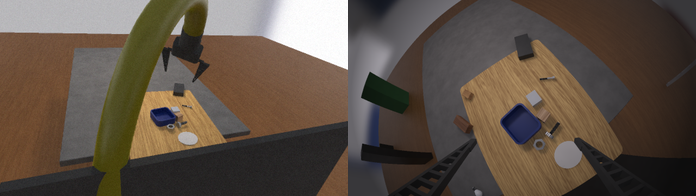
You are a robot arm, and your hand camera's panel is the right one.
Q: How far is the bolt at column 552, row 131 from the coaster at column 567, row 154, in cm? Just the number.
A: 8.9
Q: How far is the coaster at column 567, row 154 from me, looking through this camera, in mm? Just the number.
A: 327
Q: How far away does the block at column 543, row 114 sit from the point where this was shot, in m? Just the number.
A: 0.358
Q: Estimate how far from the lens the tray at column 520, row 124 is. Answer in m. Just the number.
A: 0.395
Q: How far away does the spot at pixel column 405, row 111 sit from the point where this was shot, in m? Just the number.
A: 1.682
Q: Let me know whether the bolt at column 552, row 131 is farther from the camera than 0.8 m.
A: nope
